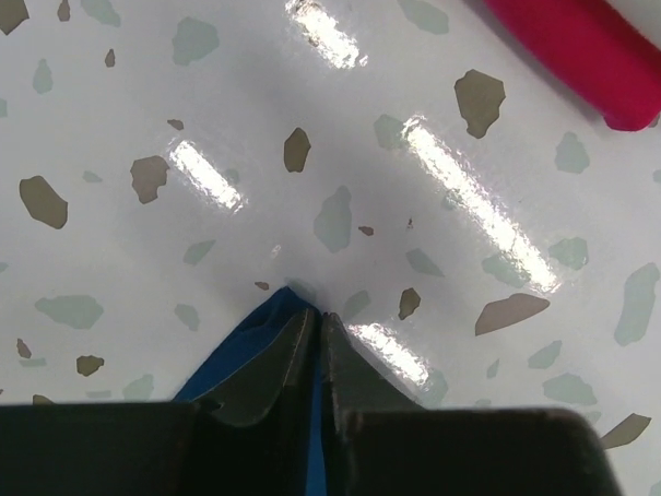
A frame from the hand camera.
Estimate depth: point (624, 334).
Maybe 5.9 inches.
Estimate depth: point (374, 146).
Maybe 5.3 inches.
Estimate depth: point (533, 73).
Maybe 4.9 inches.
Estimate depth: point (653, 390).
Maybe 6.2 inches.
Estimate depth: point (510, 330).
Maybe 6.0 inches.
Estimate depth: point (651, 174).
Maybe 5.2 inches.
